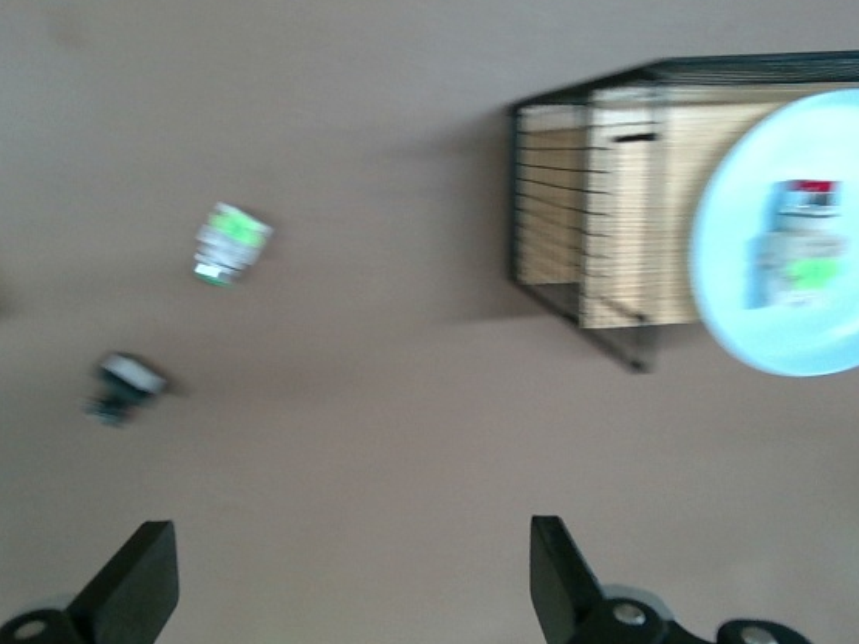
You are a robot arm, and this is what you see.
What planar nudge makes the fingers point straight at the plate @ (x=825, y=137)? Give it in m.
Needs 0.282 m to the right and 0.149 m up to point at the plate.

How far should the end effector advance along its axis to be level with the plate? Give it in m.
Roughly 0.225 m ahead of the tips.

